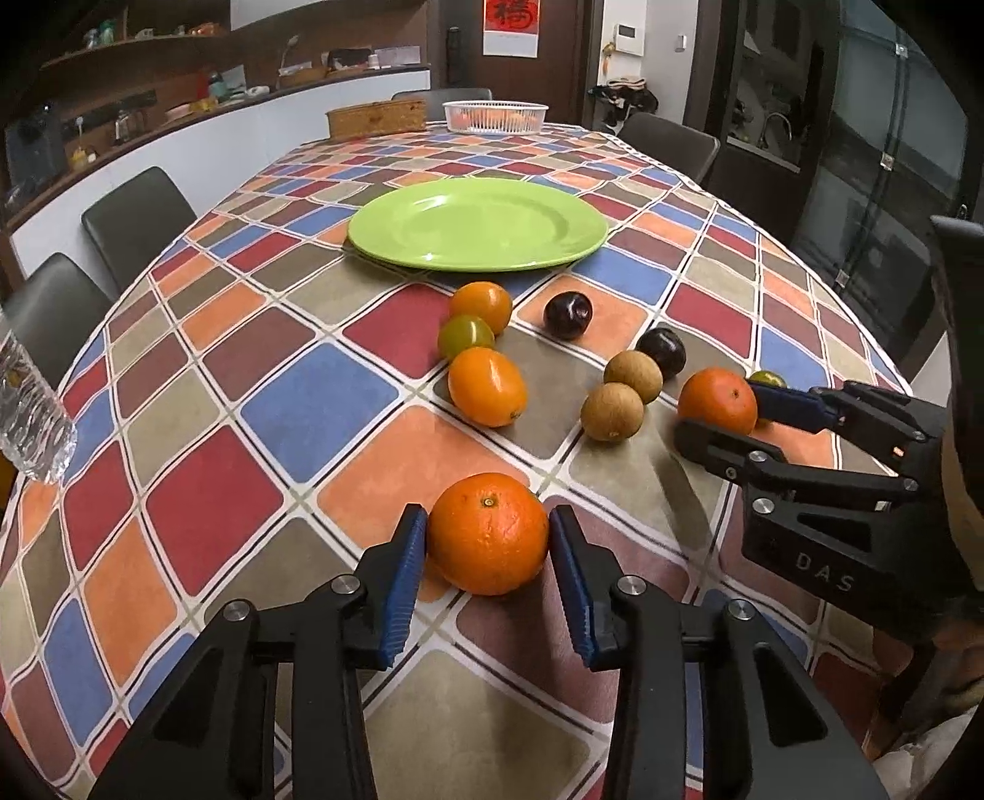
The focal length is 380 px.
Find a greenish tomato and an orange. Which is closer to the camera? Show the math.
Greenish tomato: pixel (462, 332), depth ≈ 17.8 cm
Orange: pixel (486, 526), depth ≈ 10.3 cm
Compare the depths: 10.3 < 17.8
Closer to the camera: orange
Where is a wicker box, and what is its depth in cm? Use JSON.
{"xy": [384, 117], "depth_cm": 70.2}
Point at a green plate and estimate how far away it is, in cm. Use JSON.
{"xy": [452, 223], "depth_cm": 30.5}
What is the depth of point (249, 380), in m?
0.189
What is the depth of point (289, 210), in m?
0.376
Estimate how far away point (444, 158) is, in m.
0.508
